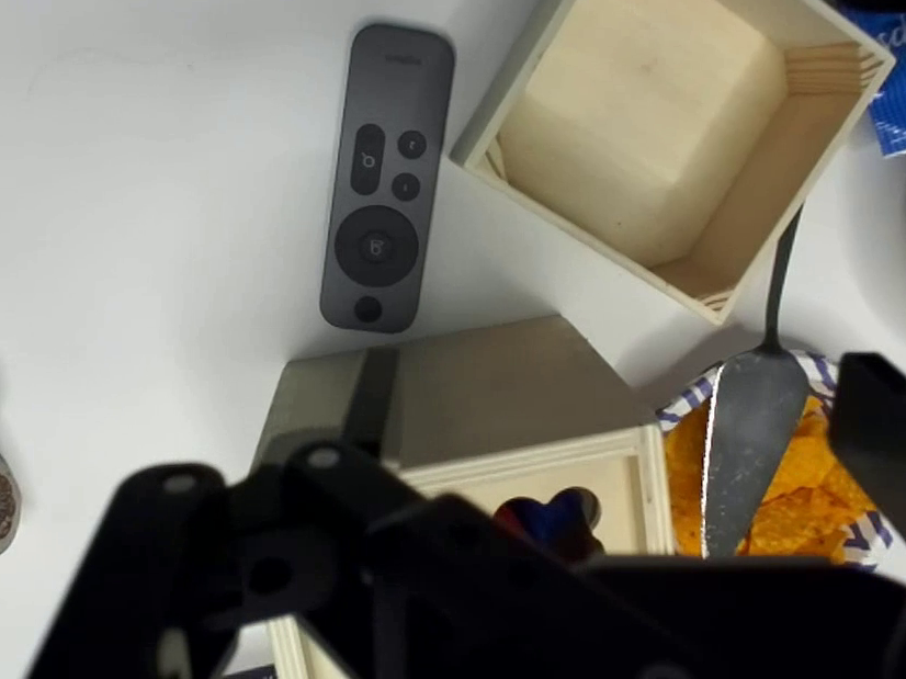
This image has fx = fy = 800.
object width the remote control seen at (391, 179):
4.7 cm
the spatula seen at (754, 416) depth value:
38.2 cm
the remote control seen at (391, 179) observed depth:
37.1 cm
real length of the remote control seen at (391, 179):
14.2 cm
